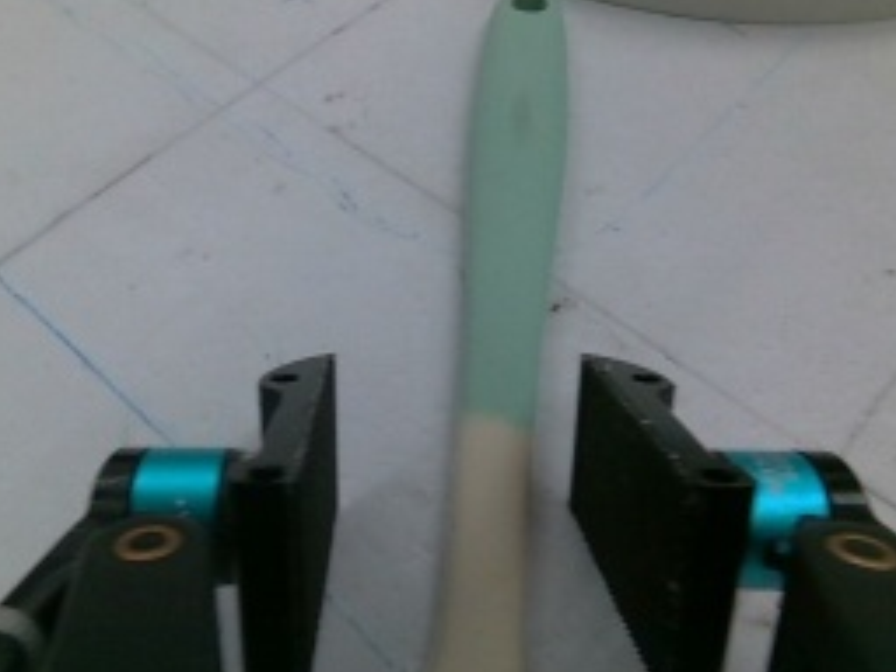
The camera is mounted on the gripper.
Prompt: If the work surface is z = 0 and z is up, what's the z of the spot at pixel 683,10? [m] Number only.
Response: 0.000

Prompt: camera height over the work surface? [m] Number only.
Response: 0.103

